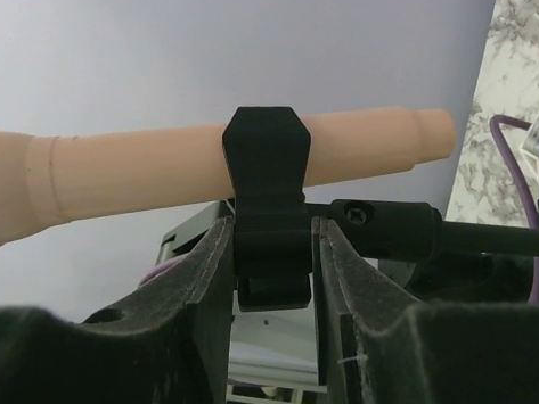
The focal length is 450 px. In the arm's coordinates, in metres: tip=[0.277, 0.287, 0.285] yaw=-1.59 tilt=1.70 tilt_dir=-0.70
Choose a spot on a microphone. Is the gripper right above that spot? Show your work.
Microphone: at (3, 187)
Spot straight below the gripper: (282, 228)
Error right in the picture ≈ -0.006 m
Error up in the picture ≈ 0.010 m
Picture right, in the arm's axes = (cos(yaw), sin(yaw)) = (cos(-1.59), sin(-1.59)) = (-0.019, -1.000)
Picture up, in the arm's axes = (-sin(yaw), cos(yaw)) = (1.000, -0.019)
Move = error right * picture right + error up * picture up = -0.006 * (-0.019, -1.000) + 0.010 * (1.000, -0.019) = (0.010, 0.006) m
Goal = tip + move = (0.277, 0.287) + (0.010, 0.006) = (0.287, 0.293) m
Length of the move = sqrt(0.010^2 + 0.006^2) = 0.012 m
Lined up (within 0.02 m)? 0.012 < 0.02, so yes
